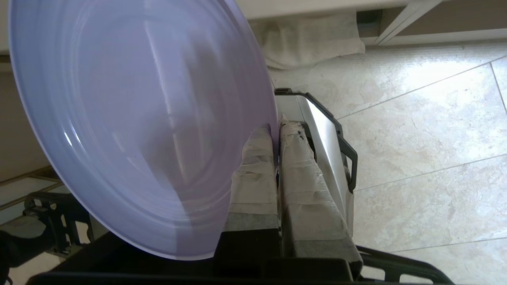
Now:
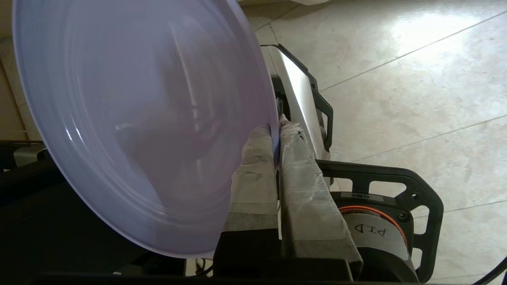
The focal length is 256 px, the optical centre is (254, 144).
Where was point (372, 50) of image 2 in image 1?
[358, 94]
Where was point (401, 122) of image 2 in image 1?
[386, 160]
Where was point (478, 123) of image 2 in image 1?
[458, 165]
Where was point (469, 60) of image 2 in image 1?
[447, 108]
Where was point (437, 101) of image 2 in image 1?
[419, 143]
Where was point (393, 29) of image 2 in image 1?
[376, 77]
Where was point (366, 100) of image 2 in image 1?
[353, 138]
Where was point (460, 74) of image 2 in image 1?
[438, 119]
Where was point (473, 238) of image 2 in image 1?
[461, 274]
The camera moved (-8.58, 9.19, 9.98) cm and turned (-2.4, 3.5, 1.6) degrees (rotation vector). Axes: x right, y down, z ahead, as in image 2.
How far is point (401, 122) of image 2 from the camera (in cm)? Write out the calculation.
Same point in image 1: (386, 160)
Lens distortion: small
Without the rotation = (386, 160) rotated by (2.4, -3.5, -1.6) degrees = (367, 146)
Parallax in x = 367 - 401 = -34 px
Pixels from centre = 367 - 254 = 113 px
Depth = (focal length * move right - pixels from centre * move ahead) / parallax = (256 * (-8.58) - 113 * 9.98) / (-34) = (-2196.48 - 1127.74) / (-34) = -3324.22 / (-34) = 97.8 cm
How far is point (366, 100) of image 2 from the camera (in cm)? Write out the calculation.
Same point in image 1: (353, 138)
Lens distortion: small
Without the rotation = (353, 138) rotated by (2.4, -3.5, -1.6) degrees = (335, 125)
Parallax in x = 335 - 366 = -31 px
Pixels from centre = 335 - 254 = 81 px
Depth = (focal length * move right - pixels from centre * move ahead) / parallax = (256 * (-8.58) - 81 * 9.98) / (-31) = (-2196.48 - 808.38) / (-31) = -3004.86 / (-31) = 96.9 cm
